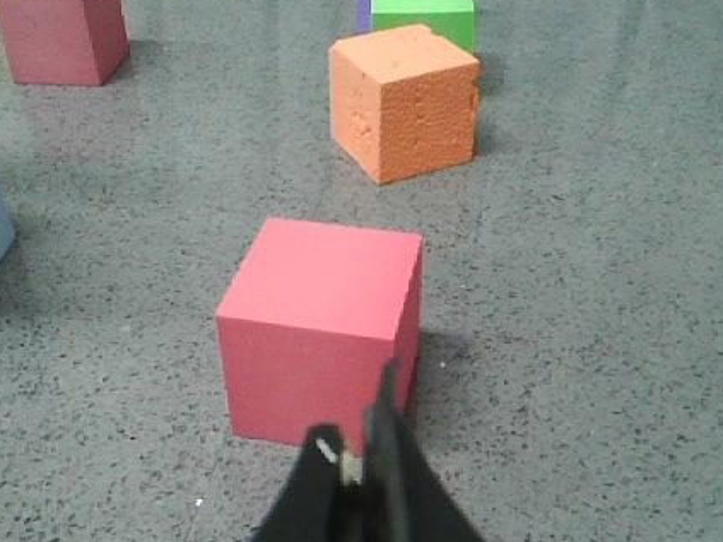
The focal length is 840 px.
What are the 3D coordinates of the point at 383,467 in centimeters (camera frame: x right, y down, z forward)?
(0.3, 2.3, 9.8)

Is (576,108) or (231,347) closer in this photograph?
(231,347)

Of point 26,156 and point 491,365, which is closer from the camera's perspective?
point 491,365

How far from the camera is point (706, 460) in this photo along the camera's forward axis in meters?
0.306

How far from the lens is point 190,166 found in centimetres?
47.6

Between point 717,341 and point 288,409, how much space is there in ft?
0.601

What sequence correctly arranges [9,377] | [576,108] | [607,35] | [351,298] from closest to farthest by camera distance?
[351,298] < [9,377] < [576,108] < [607,35]

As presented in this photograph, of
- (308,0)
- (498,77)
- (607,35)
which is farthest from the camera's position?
(308,0)

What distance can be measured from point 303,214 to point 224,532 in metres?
0.192

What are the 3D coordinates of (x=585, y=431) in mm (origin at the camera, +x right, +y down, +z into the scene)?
(83, 60, 317)

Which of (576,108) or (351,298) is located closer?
(351,298)

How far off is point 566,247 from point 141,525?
0.770 ft

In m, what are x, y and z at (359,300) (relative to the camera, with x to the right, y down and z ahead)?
(-0.001, 0.010, 0.287)

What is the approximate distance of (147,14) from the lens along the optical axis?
2.180 ft

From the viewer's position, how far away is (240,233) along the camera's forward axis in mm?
423

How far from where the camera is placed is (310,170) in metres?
0.471

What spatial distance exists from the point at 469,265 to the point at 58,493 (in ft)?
0.668

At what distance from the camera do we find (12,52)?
550 millimetres

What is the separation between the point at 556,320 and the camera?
1.203 ft

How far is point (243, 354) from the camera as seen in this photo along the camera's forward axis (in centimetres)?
28.9

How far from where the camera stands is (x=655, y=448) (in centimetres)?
31.0

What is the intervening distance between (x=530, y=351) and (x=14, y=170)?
30.8cm

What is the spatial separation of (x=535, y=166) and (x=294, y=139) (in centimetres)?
14.1
